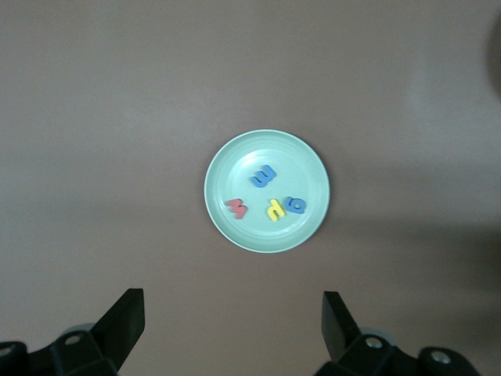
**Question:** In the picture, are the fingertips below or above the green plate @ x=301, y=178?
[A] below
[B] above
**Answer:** [A]

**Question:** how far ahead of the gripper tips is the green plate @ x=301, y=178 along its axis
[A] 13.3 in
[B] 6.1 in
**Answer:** [A]

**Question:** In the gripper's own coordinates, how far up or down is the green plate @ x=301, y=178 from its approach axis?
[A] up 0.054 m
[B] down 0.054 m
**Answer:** [A]

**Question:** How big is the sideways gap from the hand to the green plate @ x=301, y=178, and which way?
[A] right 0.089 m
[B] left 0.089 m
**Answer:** [A]

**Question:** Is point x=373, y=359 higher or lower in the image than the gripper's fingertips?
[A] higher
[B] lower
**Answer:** [B]

